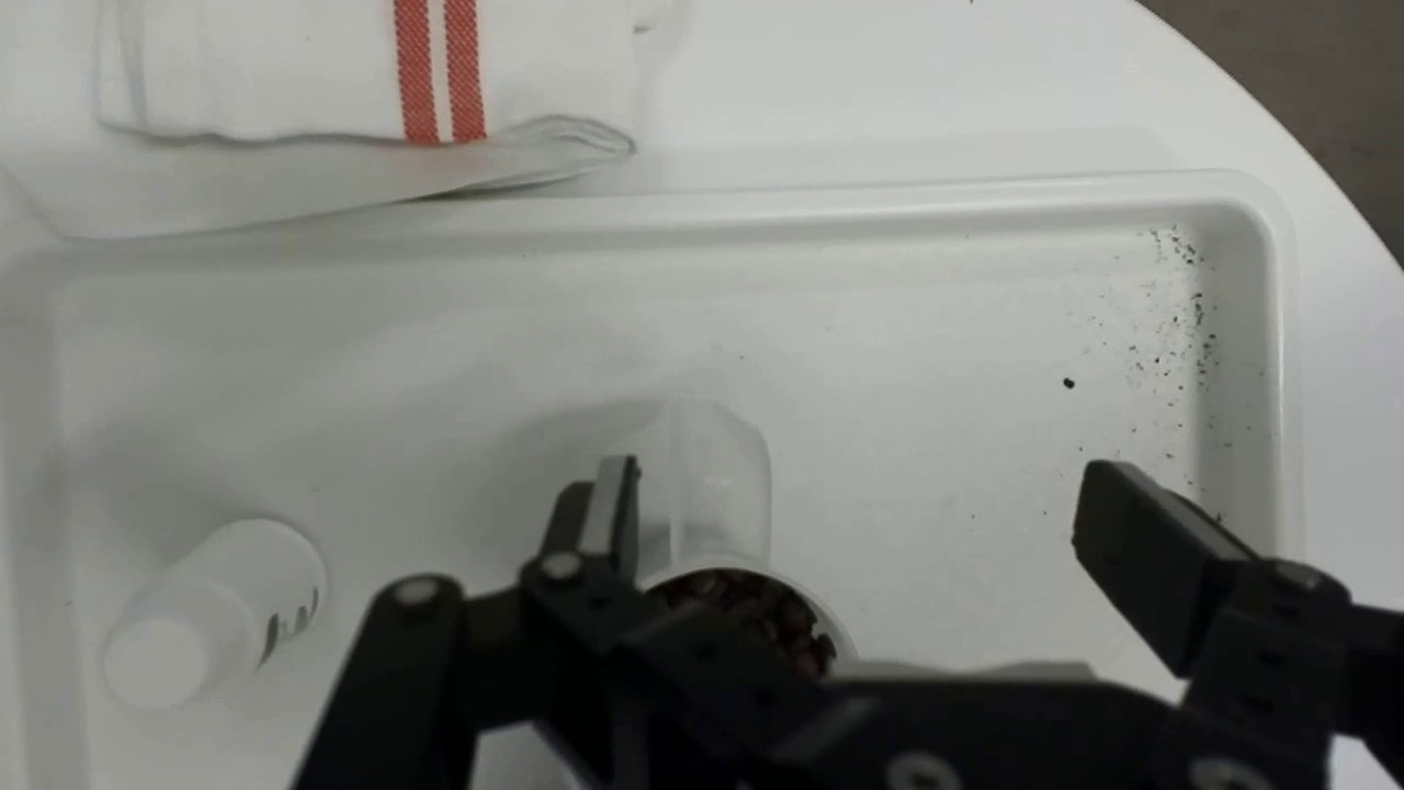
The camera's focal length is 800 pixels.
wondering how long the small pale bottle is
Report lengths in inches. Use a full sentence.
=> Judging from the image, the small pale bottle is about 3.0in long.
Would the small pale bottle make it through a 2.6in-wide passage? (Y/N)
=> Y
For the log: distance between the jar @ (769, 614) and the small pale bottle @ (219, 614), in inches? Use a full sentence.
=> The vector from the jar to the small pale bottle has a length of 5.9in.
